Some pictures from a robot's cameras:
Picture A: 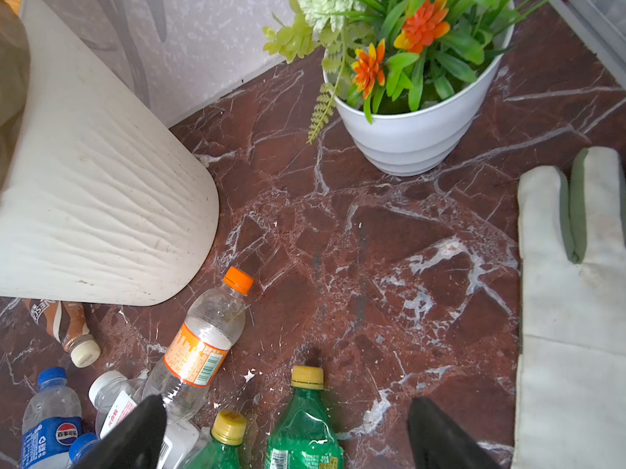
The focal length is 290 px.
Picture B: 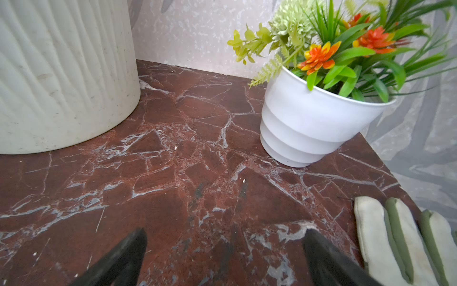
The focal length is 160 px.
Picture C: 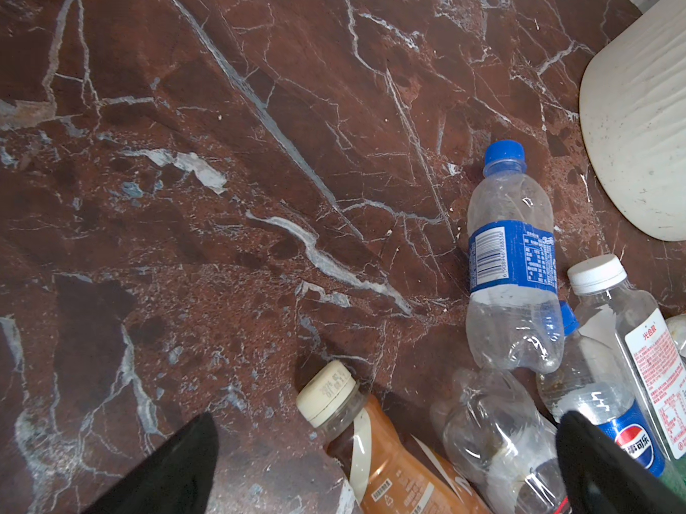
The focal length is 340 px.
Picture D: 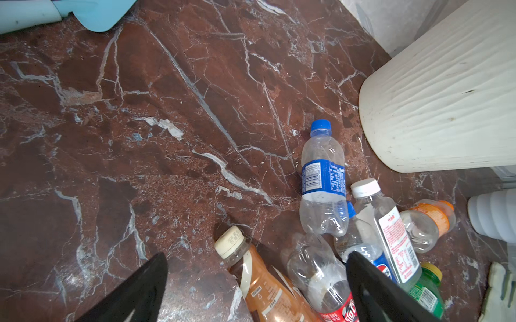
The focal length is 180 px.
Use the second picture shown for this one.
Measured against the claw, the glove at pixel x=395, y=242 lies right.
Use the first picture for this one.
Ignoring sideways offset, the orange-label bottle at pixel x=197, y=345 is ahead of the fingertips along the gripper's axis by 15.0 cm.
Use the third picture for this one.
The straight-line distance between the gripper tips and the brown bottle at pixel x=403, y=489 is 10.7 cm.
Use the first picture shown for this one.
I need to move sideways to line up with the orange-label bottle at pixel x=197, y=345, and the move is 8.0 cm left.
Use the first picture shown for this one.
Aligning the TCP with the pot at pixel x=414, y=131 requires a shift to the right.
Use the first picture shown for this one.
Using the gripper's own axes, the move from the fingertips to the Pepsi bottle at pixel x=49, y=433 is 27.6 cm left, 25.3 cm down and 15.2 cm forward.
